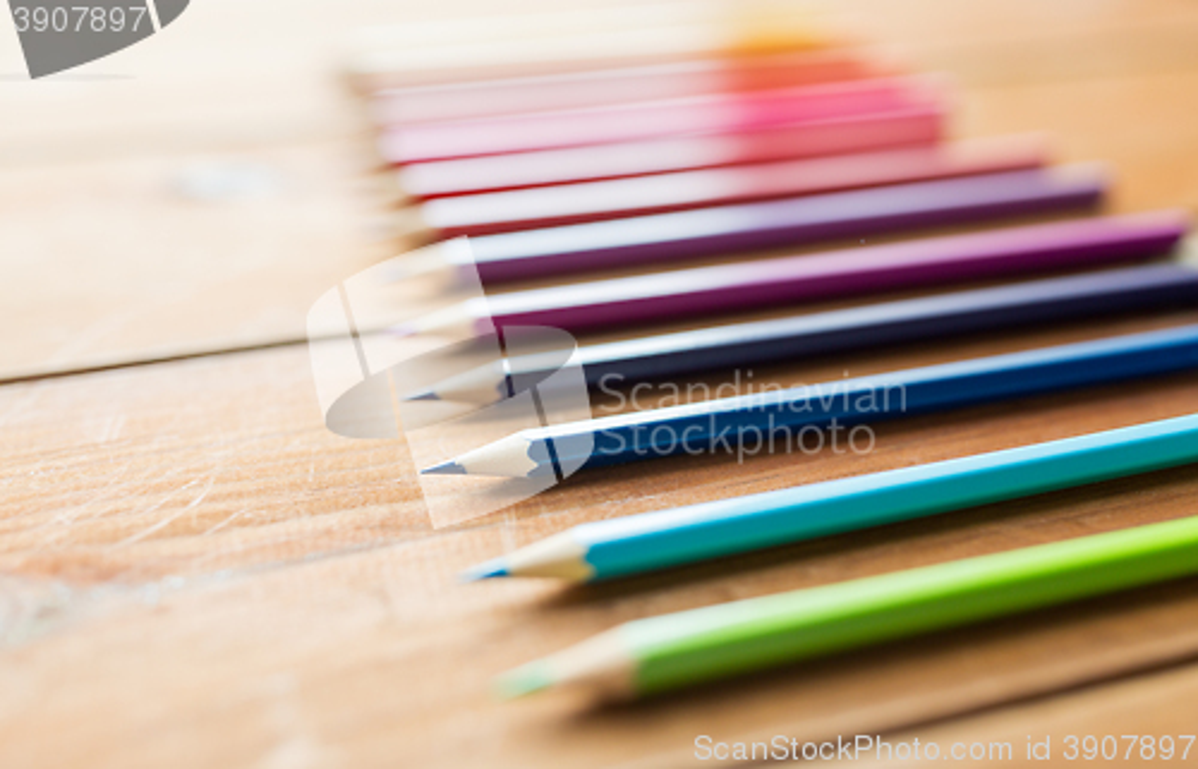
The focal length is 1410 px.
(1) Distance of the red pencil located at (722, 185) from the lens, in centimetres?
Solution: Measured from the camera, the red pencil located at (722, 185) is 34.4 cm away.
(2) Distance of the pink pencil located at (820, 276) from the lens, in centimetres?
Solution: Measured from the camera, the pink pencil located at (820, 276) is 31.3 cm away.
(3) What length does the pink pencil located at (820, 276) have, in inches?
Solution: Physically, the pink pencil located at (820, 276) is about 7.0 in in length.
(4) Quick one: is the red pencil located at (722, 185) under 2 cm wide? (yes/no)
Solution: yes
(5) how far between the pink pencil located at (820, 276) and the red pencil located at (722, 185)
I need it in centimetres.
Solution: From the pink pencil located at (820, 276) to the red pencil located at (722, 185) it is 4.4 cm.
